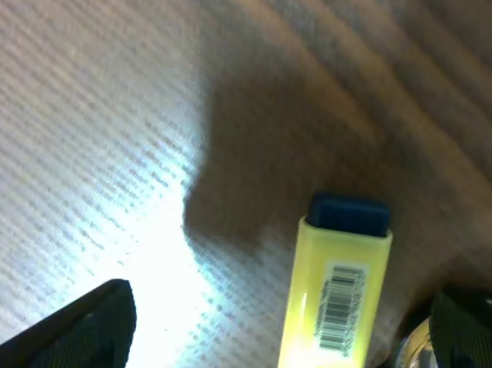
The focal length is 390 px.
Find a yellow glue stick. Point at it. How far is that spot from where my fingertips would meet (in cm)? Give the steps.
Where the fingertips would meet: pixel (275, 301), depth ≈ 9.5 cm
Yellow glue stick: pixel (342, 300), depth ≈ 10.7 cm
Ahead = object depth - fingertip depth = 10.7 - 9.5 = 1.2 cm
Right of the fingertips ≈ 1.8 cm
Down from the fingertips ≈ 0.4 cm
Distance = √(ahead² + right² + down²) = √(1.2² + 1.8² + 0.4²) = 2.2 cm
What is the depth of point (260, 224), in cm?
11.9
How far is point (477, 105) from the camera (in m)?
0.11
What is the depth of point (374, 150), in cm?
11.2
